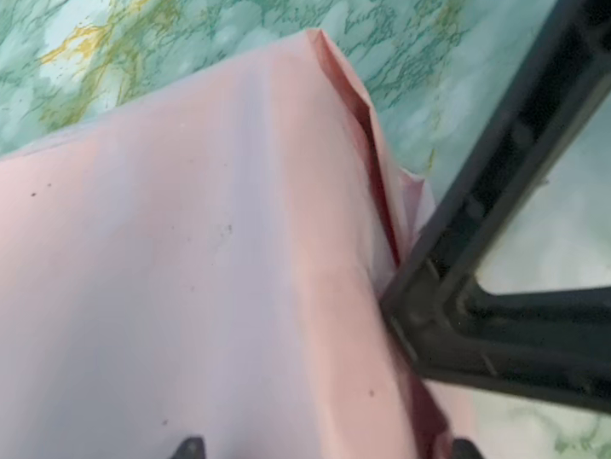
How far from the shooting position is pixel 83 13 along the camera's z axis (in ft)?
0.86

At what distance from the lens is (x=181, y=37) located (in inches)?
9.26

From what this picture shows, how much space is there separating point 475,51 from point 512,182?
0.406 ft

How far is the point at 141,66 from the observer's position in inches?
9.39

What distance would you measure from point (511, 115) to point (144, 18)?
0.21 meters

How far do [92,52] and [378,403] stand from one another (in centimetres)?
21.6

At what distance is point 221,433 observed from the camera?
10.0 cm

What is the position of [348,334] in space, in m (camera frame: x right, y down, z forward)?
(0.007, 0.015, 0.095)

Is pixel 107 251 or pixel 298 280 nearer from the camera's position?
pixel 298 280

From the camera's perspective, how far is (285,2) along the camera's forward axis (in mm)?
220

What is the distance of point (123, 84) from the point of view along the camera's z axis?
24.0 cm

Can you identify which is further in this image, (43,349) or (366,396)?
(43,349)

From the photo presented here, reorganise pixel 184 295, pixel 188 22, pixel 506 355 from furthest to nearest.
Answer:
1. pixel 188 22
2. pixel 184 295
3. pixel 506 355

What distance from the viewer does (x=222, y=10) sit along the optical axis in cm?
23.1

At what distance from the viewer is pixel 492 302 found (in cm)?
9.8

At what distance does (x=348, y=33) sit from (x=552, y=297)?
0.452 feet

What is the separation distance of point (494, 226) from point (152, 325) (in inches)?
2.59

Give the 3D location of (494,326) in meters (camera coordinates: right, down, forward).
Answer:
(0.031, 0.014, 0.094)

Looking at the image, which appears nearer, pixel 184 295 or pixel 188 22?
pixel 184 295

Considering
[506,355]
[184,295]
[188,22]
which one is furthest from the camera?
[188,22]

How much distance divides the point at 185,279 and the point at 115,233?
0.84 inches

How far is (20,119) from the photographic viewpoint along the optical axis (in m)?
0.26

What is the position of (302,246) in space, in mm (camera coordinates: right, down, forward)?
(0, 2, 99)
